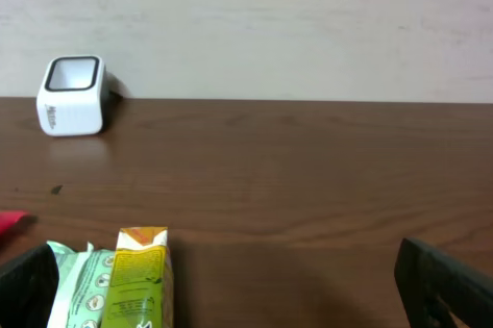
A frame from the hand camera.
[request] how far till the fingertips are even with the green-and-white package at (84, 266)
(Unit: m)
[reply] About 0.12 metres.
[request] Is the green-and-white package at (84, 266) positioned to the left or right of the gripper in this frame?
[reply] Left.
